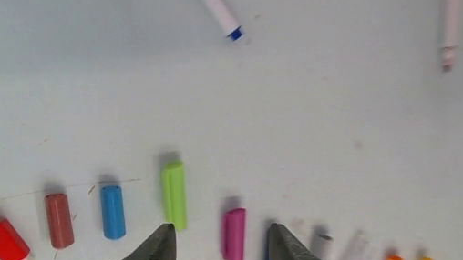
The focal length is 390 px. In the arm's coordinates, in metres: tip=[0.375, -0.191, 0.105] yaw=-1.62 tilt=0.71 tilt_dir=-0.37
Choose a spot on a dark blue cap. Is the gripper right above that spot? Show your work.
Dark blue cap: at (114, 230)
Spot straight below the gripper: (183, 183)
Gap right in the image ≈ -0.042 m
Gap up in the image ≈ -0.027 m
Image right, in the arm's axes = (cos(yaw), sin(yaw)) = (cos(-1.62), sin(-1.62)) = (-0.049, -0.999)
Image up, in the arm's axes = (-sin(yaw), cos(yaw)) = (0.999, -0.049)
Move = gap right * image right + gap up * image up = -0.042 * (-0.049, -0.999) + (-0.027) * (0.999, -0.049) = (-0.025, 0.043) m
Goal = tip + move = (0.375, -0.191) + (-0.025, 0.043) = (0.350, -0.148) m
Length of the move = sqrt((-0.025)^2 + 0.043^2) = 0.050 m
Lined up (within 0.02 m)? 0.050 >= 0.02, so no
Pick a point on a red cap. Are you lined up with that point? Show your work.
Red cap: at (2, 237)
Spot straight below the gripper: (183, 183)
Gap right in the image ≈ -0.102 m
Gap up in the image ≈ -0.025 m
Image right, in the arm's axes = (cos(yaw), sin(yaw)) = (cos(-1.62), sin(-1.62)) = (-0.049, -0.999)
Image up, in the arm's axes = (-sin(yaw), cos(yaw)) = (0.999, -0.049)
Move = gap right * image right + gap up * image up = -0.102 * (-0.049, -0.999) + (-0.025) * (0.999, -0.049) = (-0.020, 0.103) m
Goal = tip + move = (0.375, -0.191) + (-0.020, 0.103) = (0.355, -0.088) m
Length of the move = sqrt((-0.020)^2 + 0.103^2) = 0.105 m
Lined up (within 0.02 m)? 0.105 >= 0.02, so no
